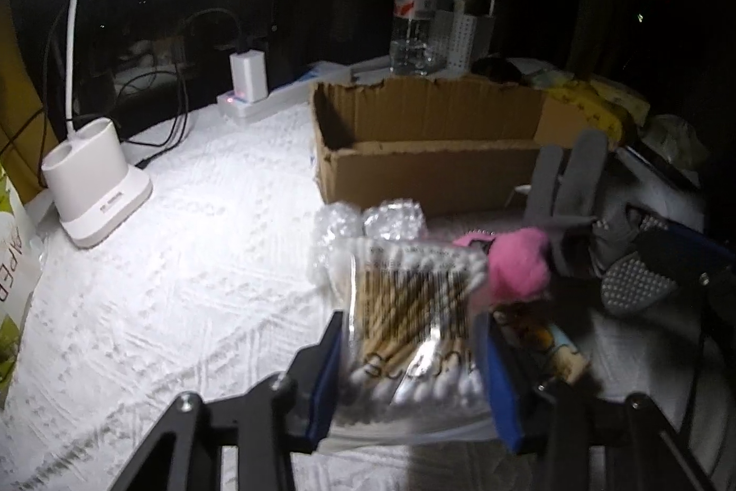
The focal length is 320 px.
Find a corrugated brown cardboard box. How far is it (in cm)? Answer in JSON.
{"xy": [411, 119], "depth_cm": 30.6}
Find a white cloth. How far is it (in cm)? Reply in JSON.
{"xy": [200, 298], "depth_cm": 17.2}
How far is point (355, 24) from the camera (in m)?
0.502
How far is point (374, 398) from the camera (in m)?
0.089
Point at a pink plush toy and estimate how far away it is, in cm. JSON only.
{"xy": [520, 274], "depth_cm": 15.1}
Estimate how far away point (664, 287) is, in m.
0.117
